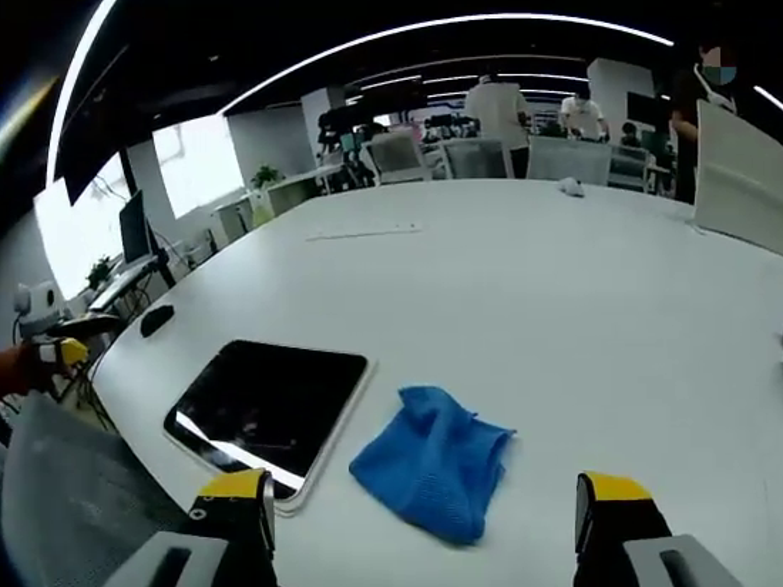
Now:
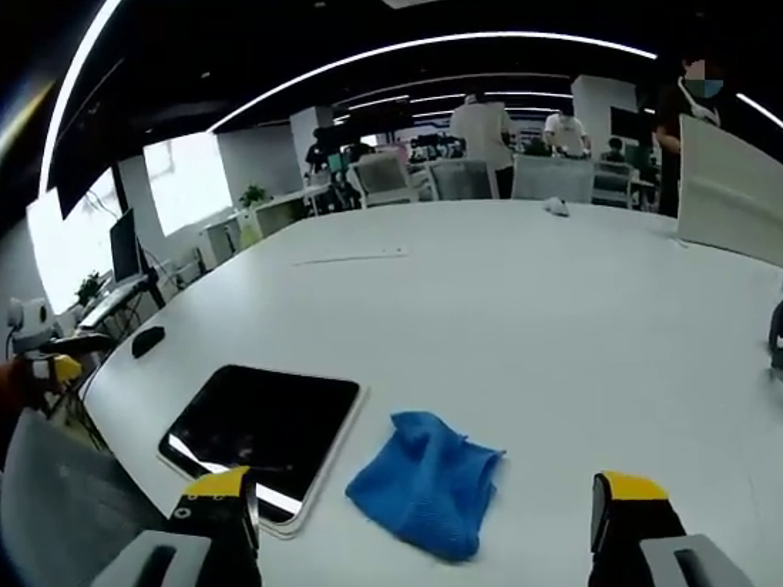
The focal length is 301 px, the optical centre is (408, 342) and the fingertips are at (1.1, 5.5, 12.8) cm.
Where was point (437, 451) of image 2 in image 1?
[446, 428]
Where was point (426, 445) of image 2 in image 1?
[434, 421]
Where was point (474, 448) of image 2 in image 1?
[484, 426]
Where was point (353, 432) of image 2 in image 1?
[360, 407]
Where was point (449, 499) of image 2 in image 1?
[456, 478]
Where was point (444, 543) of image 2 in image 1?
[450, 525]
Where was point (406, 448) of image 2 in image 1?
[413, 424]
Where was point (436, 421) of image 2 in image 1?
[445, 396]
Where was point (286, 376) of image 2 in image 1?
[294, 351]
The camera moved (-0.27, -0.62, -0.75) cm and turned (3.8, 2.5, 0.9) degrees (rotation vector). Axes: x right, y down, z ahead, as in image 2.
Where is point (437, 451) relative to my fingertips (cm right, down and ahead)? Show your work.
Match in image 1: (446, 428)
Lens distortion: small
With the camera's turn undone = (446, 428) rotated by (-3.8, -2.5, -0.9) degrees = (435, 449)
Parallax in x = 435 - 437 = -2 px, too small to triangulate
Depth ≈ 19.5 cm
Right of the camera ≈ 2.0 cm
Down from the camera ≈ 7.4 cm
From the fingertips = (right, down, depth) - fingertips = (2.0, 7.4, 19.5) - (1.1, 5.5, 12.8) = (0.9, 1.9, 6.7) cm
Between the fingers? no
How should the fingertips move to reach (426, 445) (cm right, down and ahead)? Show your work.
Match in image 1: (434, 421)
Lens distortion: small
With the camera's turn undone = (434, 421) rotated by (-3.8, -2.5, -0.9) degrees = (423, 442)
Parallax in x = 423 - 426 = -3 px, too small to triangulate
Depth ≈ 20.3 cm
Right of the camera ≈ 1.3 cm
Down from the camera ≈ 7.2 cm
From the fingertips = (right, down, depth) - fingertips = (1.3, 7.2, 20.3) - (1.1, 5.5, 12.8) = (0.2, 1.7, 7.5) cm
Between the fingers? no
